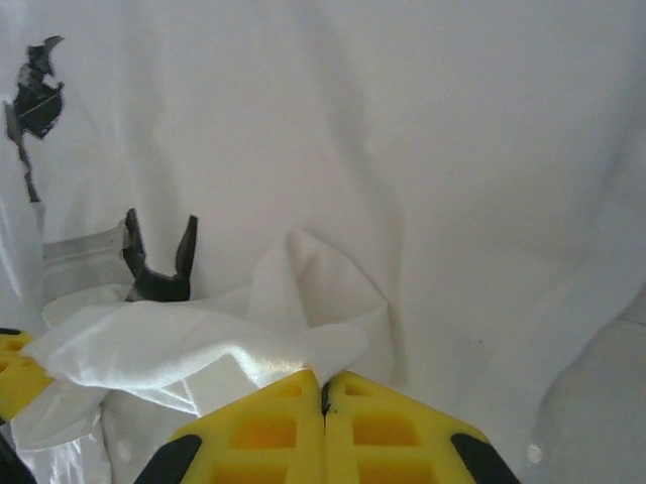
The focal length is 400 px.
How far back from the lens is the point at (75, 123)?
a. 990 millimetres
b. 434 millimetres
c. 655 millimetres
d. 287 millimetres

d

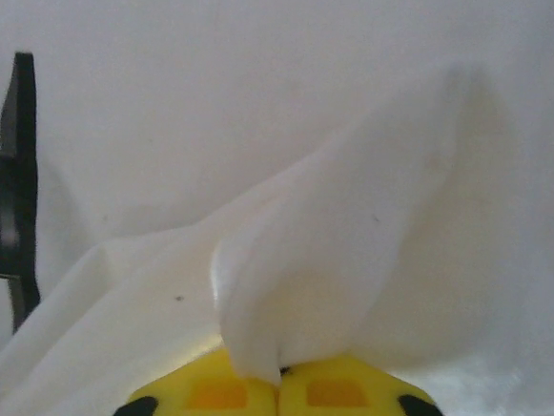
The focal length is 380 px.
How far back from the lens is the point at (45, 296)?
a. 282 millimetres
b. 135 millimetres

b

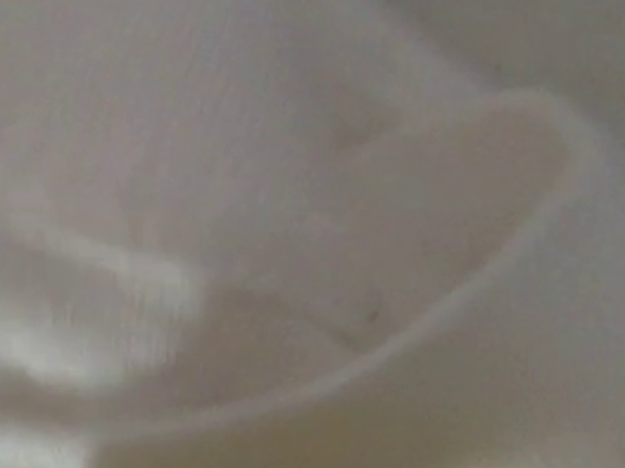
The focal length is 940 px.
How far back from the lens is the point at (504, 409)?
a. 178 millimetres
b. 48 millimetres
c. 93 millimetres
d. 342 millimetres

c

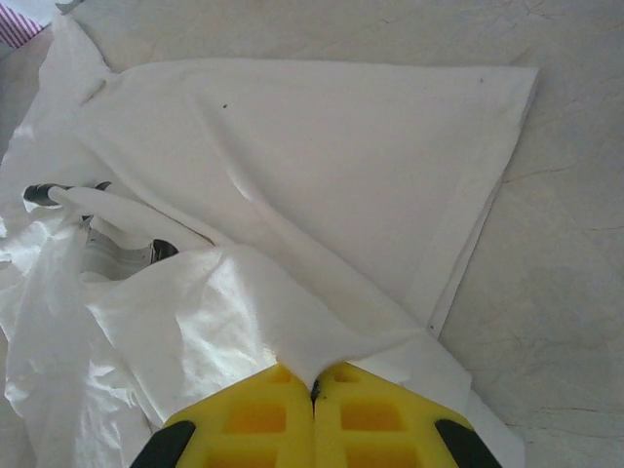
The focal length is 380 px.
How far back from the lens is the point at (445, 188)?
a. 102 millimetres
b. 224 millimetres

b

